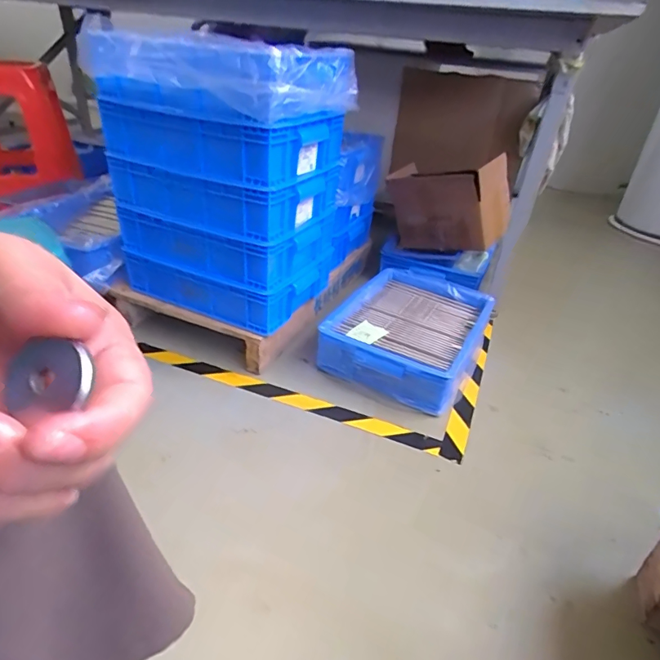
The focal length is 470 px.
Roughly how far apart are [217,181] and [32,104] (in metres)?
1.224

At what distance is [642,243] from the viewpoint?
84.17 inches

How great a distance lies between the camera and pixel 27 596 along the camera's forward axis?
0.307m

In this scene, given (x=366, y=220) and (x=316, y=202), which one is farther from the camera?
(x=366, y=220)

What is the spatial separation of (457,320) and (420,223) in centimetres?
39.2

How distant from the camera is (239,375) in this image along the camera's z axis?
1071 mm

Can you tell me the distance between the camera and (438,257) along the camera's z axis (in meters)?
1.441

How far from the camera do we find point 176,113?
875 mm

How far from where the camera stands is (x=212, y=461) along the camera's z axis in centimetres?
84.6

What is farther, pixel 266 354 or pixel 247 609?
pixel 266 354

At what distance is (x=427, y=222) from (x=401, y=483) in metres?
0.842

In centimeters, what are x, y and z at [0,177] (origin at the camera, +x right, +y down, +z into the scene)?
(-120.8, -55.8, 172.7)

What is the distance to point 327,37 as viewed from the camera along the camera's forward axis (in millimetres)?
1794

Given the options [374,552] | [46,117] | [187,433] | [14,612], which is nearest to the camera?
[14,612]

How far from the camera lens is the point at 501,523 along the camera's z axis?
78.9 cm

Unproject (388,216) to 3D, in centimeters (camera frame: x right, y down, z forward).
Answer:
(22.4, -43.6, 180.4)

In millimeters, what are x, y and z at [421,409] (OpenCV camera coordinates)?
(193, 169, 999)

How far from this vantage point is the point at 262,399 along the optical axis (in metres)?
1.005

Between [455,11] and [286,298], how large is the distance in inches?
28.08

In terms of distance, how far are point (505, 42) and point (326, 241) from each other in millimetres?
608

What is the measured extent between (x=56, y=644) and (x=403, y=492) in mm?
590

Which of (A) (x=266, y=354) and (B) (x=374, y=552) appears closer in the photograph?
(B) (x=374, y=552)

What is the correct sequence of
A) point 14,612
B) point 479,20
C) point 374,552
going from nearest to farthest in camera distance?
point 14,612 < point 374,552 < point 479,20
